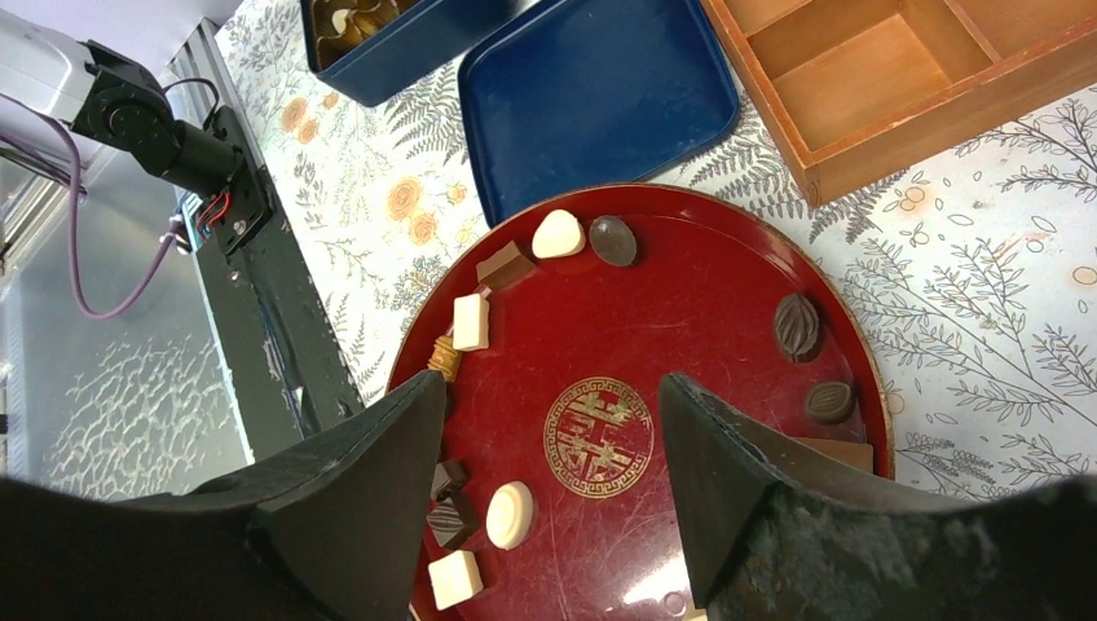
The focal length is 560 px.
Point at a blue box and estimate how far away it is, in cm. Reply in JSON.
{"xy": [444, 26], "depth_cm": 44.8}
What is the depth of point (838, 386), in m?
0.266
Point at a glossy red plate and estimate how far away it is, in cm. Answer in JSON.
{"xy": [599, 326], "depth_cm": 34.7}
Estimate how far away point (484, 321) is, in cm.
37.7
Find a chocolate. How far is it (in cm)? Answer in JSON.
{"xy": [450, 520], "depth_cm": 34.4}
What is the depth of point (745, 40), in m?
0.299
